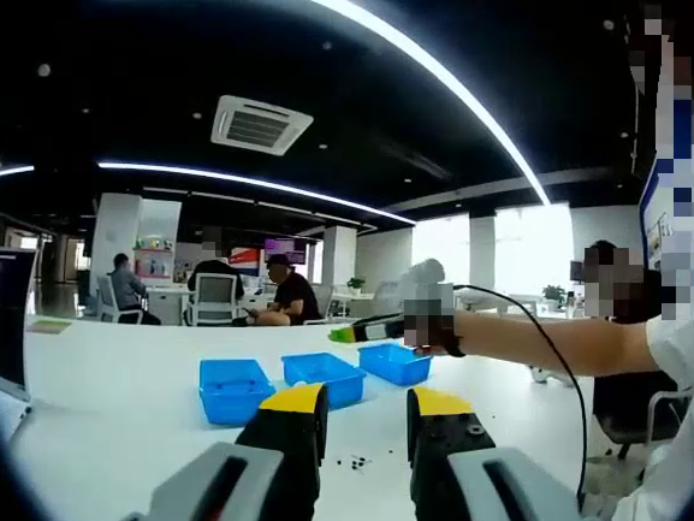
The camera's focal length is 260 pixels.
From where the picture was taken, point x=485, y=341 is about 30.2 centimetres away.
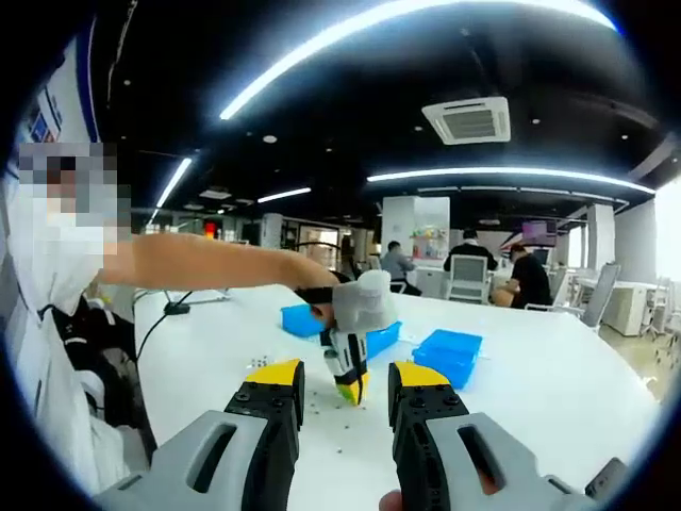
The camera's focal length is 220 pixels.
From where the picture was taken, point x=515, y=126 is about 180.1 centimetres away.
